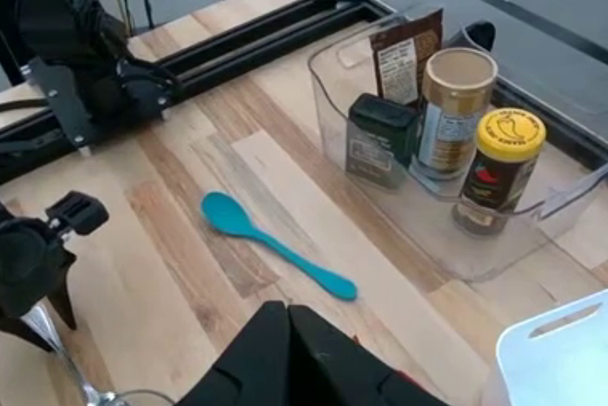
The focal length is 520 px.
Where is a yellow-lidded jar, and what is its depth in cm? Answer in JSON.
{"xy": [512, 129], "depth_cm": 39.7}
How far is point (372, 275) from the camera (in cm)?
46.6
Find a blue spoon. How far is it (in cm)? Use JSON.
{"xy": [226, 215], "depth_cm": 51.9}
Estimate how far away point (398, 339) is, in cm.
42.6
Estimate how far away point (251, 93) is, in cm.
64.6
